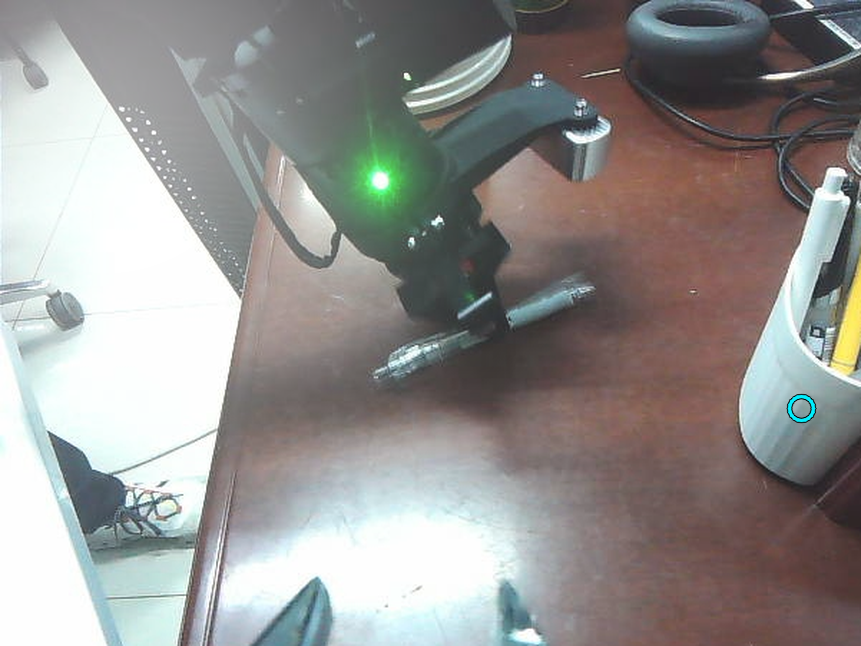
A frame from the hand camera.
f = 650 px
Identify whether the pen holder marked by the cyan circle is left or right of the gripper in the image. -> Right.
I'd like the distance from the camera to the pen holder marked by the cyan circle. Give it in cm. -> 28.0 cm.
